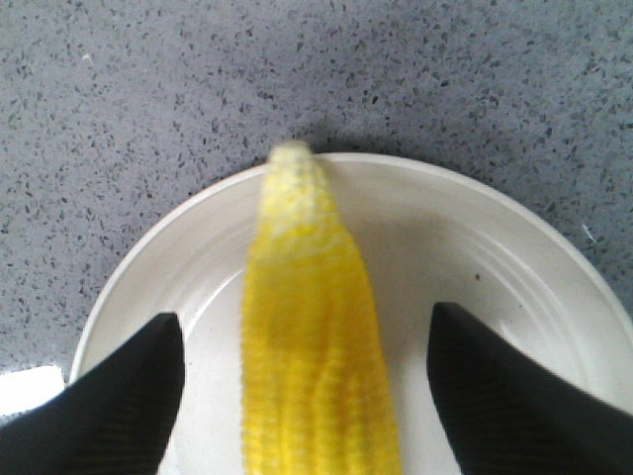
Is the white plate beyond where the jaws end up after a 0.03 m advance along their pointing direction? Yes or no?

Yes.

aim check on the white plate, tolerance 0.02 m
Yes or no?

No.

